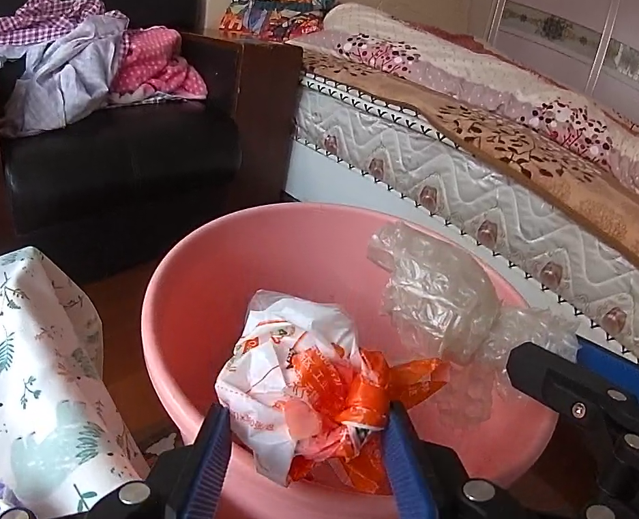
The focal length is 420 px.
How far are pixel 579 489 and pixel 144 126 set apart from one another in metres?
1.246

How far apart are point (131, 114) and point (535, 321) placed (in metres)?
0.967

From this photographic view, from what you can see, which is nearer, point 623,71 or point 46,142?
point 46,142

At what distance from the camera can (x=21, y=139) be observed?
693 mm

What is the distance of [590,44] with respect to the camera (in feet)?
7.011

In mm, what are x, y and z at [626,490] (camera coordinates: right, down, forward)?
(75, 52, 69)

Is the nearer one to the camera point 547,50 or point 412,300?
point 412,300

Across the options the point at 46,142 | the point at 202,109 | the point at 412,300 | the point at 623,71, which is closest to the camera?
the point at 412,300

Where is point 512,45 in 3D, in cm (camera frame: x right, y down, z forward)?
(141.2, -162.2, 258.3)

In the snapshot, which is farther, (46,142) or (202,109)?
(202,109)

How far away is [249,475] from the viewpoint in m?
0.128

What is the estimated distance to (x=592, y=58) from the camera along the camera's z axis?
85.12 inches

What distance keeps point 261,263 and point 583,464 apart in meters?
0.870

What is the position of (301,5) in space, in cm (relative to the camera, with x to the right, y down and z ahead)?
(-5.6, -91.9, 130.9)

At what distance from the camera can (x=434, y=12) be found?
6.775 ft

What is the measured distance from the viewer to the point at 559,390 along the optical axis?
0.123 metres

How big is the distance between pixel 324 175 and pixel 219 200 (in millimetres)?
283

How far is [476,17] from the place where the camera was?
2372mm

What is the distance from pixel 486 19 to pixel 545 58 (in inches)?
19.40

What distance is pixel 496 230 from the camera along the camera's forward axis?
790 millimetres

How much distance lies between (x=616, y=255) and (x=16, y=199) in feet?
3.671

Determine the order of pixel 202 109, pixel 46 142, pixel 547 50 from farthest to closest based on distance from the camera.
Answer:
pixel 547 50, pixel 202 109, pixel 46 142

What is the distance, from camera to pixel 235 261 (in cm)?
27.7
